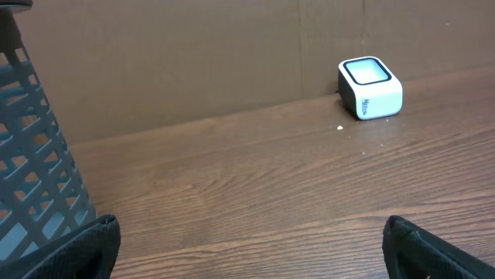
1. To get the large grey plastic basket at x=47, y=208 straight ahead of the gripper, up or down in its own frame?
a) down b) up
a)
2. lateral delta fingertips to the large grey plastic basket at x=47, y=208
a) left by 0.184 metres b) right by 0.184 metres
a)
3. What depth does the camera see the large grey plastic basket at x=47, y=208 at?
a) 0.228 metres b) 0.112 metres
a)
